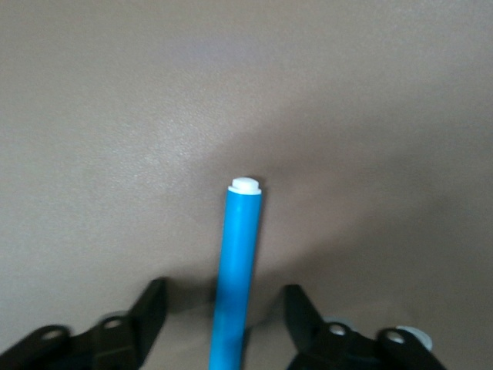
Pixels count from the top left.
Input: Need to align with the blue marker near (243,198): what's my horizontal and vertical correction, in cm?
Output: 0.9 cm right / 5.8 cm up
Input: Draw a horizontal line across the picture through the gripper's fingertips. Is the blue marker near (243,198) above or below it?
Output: above
